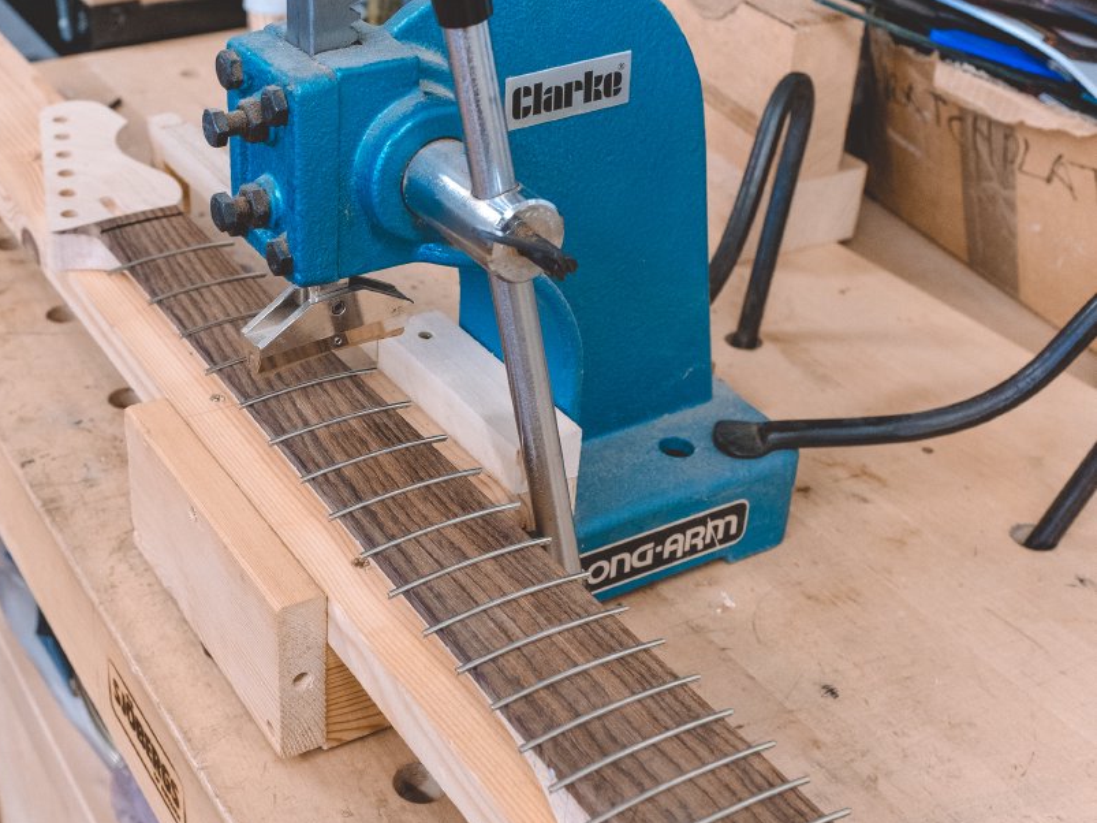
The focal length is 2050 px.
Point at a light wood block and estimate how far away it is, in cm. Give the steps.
Location: (239, 587)
Endpoints: (130, 409), (338, 743)
Size in pixels = √((338 - 130)² + (743 - 409)²) = 393 px
Real size ≈ 16.0 cm
Depth = focal length · real size / size in pixels = 2050 · 16.0 / 393 = 83.5 cm
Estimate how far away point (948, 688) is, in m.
0.866
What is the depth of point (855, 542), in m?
0.945
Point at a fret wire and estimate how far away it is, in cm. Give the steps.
Location: (667, 784)
Endpoints: (585, 822), (773, 743)
Size in pixels = √((773 - 585)² + (822 - 743)²) = 204 px
Real size ≈ 7.2 cm
Depth = focal length · real size / size in pixels = 2050 · 7.2 / 204 = 72.4 cm
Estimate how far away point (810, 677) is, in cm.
87.1
